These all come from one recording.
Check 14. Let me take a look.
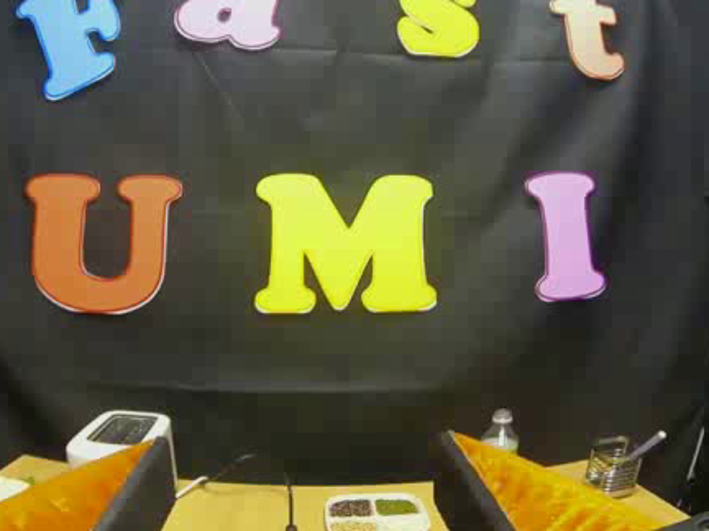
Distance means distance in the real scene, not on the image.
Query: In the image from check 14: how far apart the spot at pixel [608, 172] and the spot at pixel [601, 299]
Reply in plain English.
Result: Roughly 30.8 cm.
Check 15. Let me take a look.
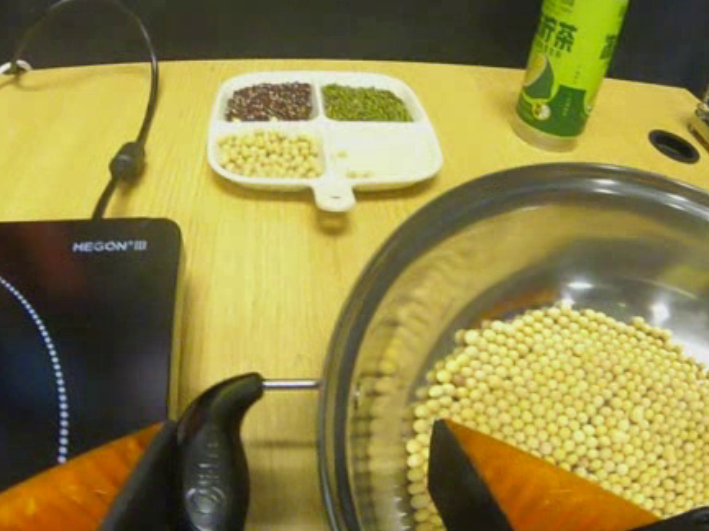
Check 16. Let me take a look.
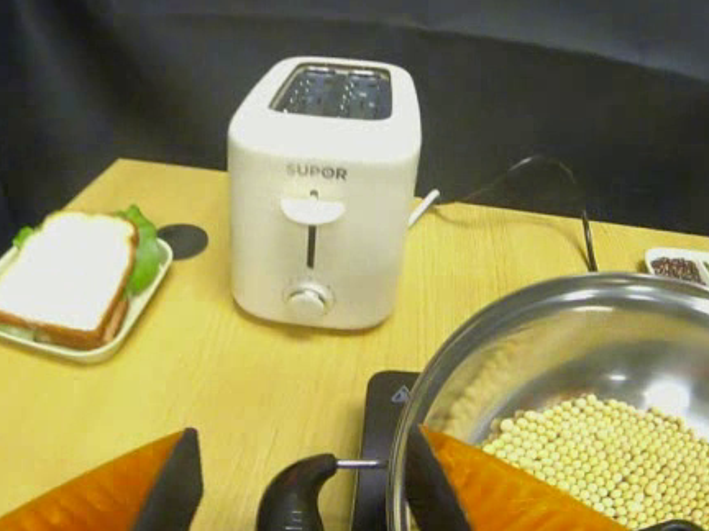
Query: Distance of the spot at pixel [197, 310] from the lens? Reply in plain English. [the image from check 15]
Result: I'd say 24.1 cm.
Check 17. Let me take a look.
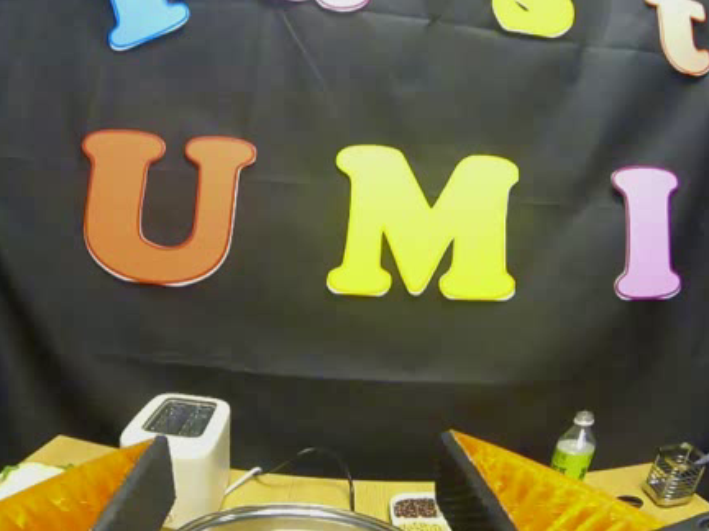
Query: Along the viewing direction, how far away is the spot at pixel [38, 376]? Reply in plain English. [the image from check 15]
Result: 15.6 cm, roughly.
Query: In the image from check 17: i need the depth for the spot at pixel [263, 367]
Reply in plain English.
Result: I'd estimate 88.8 cm.
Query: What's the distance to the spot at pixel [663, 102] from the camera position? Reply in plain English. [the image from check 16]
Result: I'd say 54.0 cm.
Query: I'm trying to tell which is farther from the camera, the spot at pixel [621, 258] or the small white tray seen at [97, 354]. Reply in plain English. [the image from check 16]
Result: The spot at pixel [621, 258] is more distant.
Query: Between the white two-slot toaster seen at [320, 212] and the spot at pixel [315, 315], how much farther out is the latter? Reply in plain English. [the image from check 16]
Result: My estimate is 5.3 cm.
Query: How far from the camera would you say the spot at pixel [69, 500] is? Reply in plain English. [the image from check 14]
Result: 10.1 cm.
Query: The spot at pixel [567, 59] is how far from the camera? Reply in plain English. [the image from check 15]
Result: 32.2 cm, roughly.
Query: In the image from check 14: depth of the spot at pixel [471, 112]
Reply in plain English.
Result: 103.3 cm, roughly.
